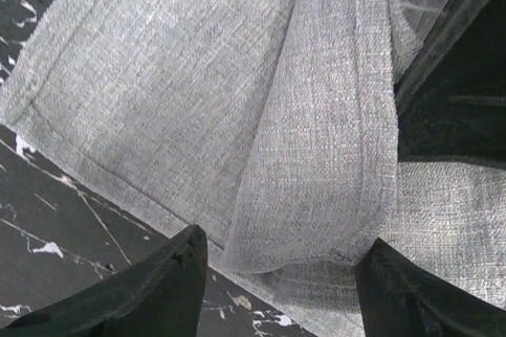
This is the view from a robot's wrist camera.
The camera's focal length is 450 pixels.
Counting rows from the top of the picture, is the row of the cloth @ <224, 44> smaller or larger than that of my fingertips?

smaller

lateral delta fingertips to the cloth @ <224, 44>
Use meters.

left by 0.020 m

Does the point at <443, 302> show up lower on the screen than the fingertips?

yes

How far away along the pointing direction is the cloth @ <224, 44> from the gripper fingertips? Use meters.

about 0.059 m

